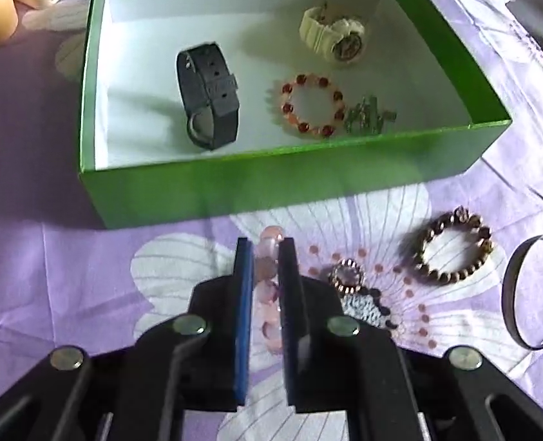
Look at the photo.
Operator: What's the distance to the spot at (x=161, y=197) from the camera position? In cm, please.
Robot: around 21.0 cm
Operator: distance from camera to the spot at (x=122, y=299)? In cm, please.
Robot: around 22.3 cm
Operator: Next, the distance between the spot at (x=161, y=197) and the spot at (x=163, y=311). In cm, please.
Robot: around 6.9 cm
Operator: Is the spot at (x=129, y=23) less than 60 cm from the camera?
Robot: yes
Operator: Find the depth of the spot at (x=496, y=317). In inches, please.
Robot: around 10.1 in
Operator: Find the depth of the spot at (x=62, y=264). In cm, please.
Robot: around 22.3 cm
